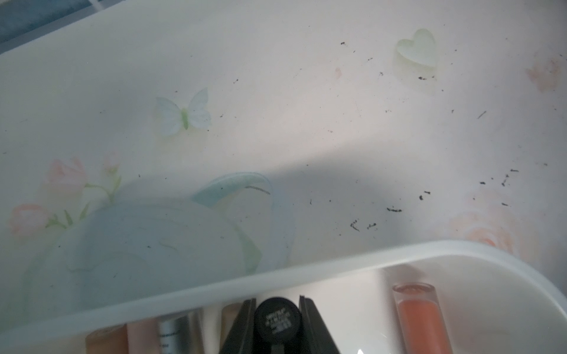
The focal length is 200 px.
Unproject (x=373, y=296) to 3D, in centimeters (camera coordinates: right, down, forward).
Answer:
(6.2, 6.5, 12.9)

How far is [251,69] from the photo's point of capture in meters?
0.158

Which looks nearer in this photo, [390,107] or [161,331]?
[161,331]

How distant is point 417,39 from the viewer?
0.162 meters

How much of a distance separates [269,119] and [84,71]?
6.01 inches

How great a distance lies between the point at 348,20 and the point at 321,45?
3.2 cm

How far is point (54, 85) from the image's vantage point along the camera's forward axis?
156 millimetres

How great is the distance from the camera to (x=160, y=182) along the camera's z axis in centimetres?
14.2

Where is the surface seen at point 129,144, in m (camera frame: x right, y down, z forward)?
(-0.110, -0.031, 0.147)

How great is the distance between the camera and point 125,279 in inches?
5.13

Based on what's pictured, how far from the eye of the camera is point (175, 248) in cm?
13.4

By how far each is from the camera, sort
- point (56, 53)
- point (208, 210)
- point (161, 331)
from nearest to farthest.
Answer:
point (161, 331)
point (208, 210)
point (56, 53)

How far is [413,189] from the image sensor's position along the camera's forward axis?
141 millimetres

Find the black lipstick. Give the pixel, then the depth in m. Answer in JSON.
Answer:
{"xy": [278, 322], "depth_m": 0.076}

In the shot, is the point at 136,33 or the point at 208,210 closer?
the point at 208,210

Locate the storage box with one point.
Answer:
[307, 270]

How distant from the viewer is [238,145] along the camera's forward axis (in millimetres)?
147

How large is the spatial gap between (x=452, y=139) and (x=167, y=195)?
21.2 centimetres

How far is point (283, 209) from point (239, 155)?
1.92 inches
